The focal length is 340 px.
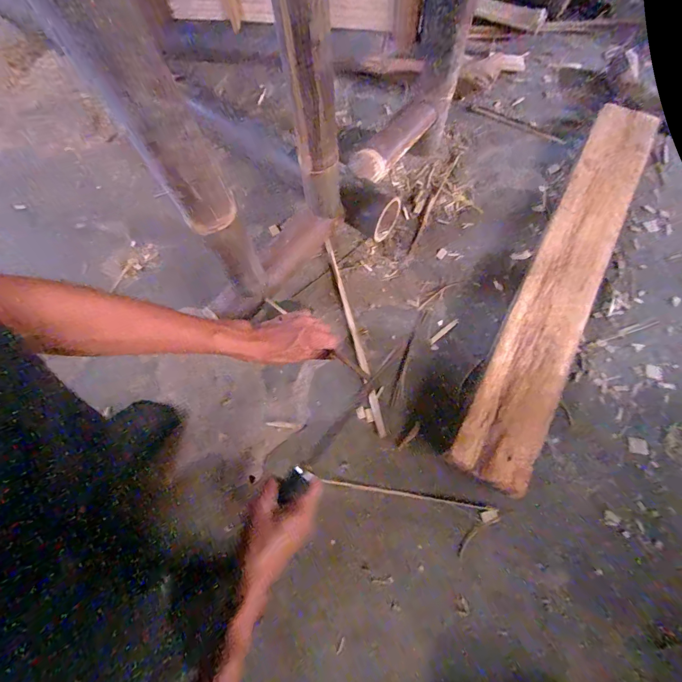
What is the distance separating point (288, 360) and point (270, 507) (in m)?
0.181

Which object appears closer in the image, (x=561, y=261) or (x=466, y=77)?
(x=561, y=261)

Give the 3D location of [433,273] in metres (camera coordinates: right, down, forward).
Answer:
(0.170, -0.125, 0.631)

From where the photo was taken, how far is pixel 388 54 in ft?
1.918

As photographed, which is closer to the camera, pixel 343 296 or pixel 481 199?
pixel 343 296

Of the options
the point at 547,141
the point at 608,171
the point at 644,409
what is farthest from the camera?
the point at 547,141

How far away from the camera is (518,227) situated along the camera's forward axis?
66.9cm

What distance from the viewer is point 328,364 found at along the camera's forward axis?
0.563 meters

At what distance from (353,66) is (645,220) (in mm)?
627

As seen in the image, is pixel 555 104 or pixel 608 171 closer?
pixel 608 171

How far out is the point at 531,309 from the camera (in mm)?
564

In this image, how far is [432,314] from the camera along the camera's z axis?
23.60 inches

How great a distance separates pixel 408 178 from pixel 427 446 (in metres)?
0.529

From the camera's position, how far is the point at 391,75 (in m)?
0.607

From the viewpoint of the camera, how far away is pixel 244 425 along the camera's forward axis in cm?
54.1

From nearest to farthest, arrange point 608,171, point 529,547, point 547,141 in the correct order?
point 529,547, point 608,171, point 547,141

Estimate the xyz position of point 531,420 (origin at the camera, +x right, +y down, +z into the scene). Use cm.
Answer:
(27.8, 11.7, 50.4)

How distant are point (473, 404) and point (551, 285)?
26.4 centimetres

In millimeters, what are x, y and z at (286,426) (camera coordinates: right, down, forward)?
(-84, 133, 532)

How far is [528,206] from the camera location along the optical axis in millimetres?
688

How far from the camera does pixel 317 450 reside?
0.516m

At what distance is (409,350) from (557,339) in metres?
0.232

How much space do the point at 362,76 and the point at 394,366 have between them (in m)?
0.517
